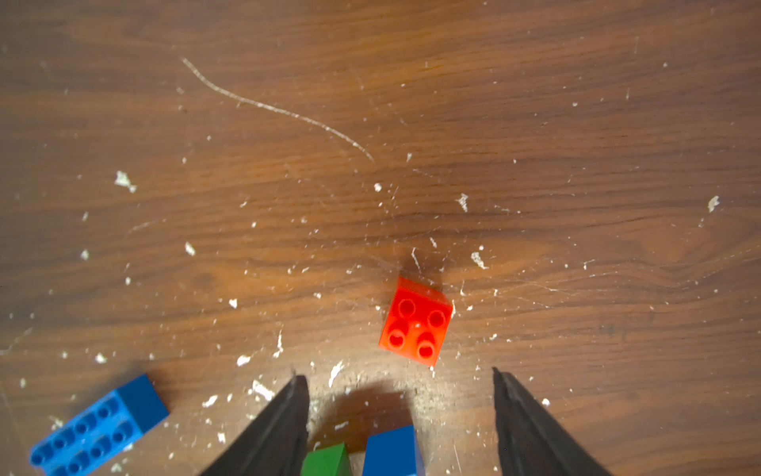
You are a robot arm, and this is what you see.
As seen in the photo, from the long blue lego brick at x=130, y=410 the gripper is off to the right.
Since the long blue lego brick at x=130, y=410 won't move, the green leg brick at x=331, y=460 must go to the left in the image to meet it.
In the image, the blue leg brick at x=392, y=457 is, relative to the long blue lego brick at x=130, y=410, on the right.
